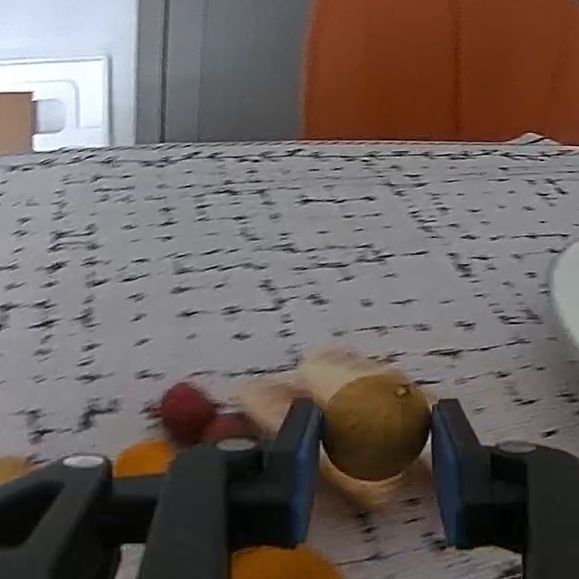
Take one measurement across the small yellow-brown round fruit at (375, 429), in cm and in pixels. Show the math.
Physical size ≈ 2.2 cm
Opposite edges: (374, 480), (378, 374)
Size in pixels = sqrt((378 - 374)^2 + (480 - 374)^2) = 106 px
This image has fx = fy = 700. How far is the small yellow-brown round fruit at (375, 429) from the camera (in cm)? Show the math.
Depth = focal length * physical size / size in pixels = 700 * 2.2 / 106 = 14.5 cm
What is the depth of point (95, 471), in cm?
8.9
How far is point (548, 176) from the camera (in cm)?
53.7
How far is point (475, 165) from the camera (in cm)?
55.7
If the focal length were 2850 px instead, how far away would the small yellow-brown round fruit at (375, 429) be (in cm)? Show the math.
Depth = focal length * physical size / size in pixels = 2850 * 2.2 / 106 = 59.2 cm
